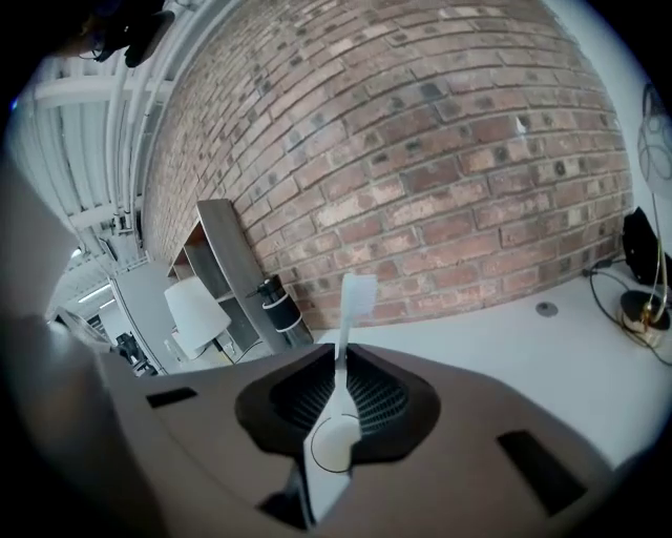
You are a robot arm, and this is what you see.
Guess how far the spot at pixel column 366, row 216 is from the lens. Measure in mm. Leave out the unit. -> 359
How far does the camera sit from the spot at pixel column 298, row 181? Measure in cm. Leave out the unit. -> 38.6
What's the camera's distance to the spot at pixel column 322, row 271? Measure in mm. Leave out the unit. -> 463
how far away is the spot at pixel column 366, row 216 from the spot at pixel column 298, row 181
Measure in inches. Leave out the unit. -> 8.1
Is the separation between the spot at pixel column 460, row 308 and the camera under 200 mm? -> No
